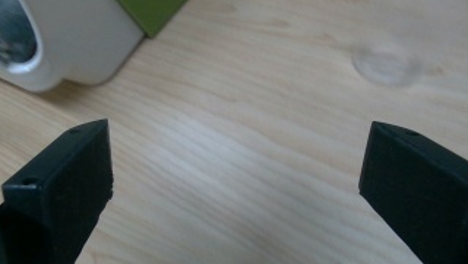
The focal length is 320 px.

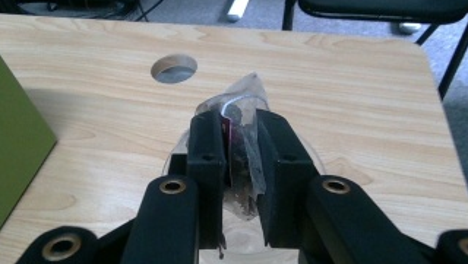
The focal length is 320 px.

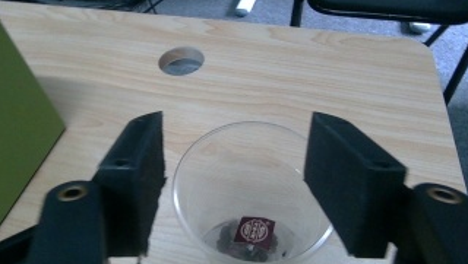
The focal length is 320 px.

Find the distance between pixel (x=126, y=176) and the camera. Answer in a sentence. It's roughly 71 mm from the lens.
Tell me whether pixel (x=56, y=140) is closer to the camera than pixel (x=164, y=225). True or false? False.
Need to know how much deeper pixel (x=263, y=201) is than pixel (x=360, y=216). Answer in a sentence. Pixel (x=263, y=201) sits 105 mm further back.
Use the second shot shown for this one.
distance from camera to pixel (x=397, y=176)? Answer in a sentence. Its depth is about 243 mm.
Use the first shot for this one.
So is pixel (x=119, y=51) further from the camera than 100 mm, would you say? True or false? True.
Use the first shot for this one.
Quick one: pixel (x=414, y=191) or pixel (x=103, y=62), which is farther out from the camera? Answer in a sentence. Pixel (x=103, y=62) is further away.
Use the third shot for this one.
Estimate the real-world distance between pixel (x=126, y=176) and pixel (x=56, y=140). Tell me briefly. 236 mm or so.
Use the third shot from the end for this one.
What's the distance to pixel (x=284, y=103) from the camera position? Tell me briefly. Estimated at 223 mm.
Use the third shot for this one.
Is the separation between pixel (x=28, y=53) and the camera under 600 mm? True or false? True.
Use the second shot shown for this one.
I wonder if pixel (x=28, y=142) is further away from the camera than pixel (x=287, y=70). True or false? False.
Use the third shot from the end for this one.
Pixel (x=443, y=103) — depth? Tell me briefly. 226 mm.
